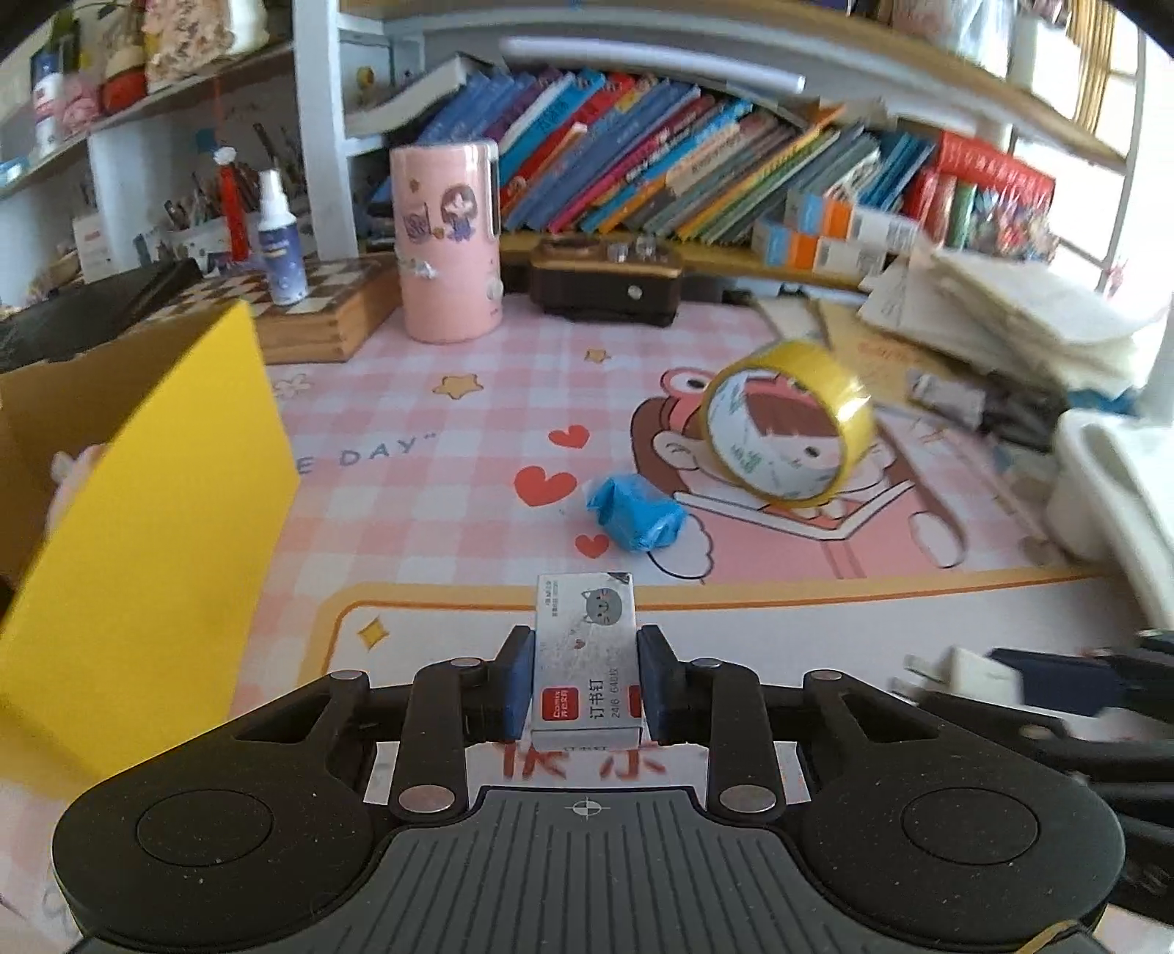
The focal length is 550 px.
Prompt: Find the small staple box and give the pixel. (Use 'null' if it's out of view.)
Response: (x=585, y=652)

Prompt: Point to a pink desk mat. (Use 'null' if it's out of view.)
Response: (x=456, y=456)

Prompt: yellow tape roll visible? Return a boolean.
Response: True

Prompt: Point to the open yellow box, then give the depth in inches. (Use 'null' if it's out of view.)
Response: (x=147, y=529), 5.7 inches

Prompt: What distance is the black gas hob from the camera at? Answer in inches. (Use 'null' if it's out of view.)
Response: null

